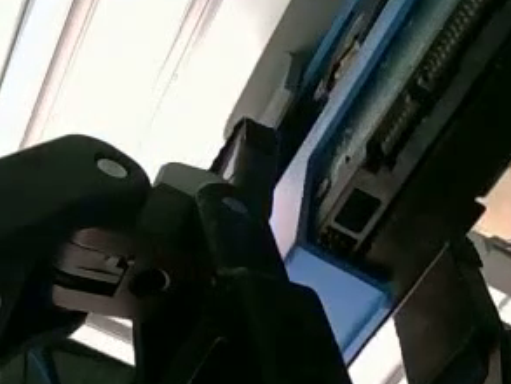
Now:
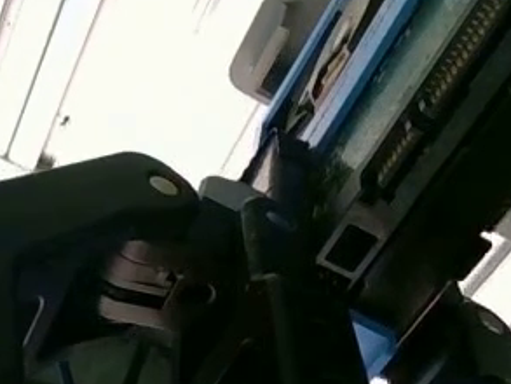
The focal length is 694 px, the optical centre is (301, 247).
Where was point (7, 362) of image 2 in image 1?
on the gripper
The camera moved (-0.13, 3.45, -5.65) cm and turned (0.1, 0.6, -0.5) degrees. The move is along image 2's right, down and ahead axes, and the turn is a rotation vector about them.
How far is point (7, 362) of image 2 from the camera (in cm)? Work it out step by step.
In image 1: it moves with the camera, so can't triangulate
Estimated depth ≈ 7.2 cm
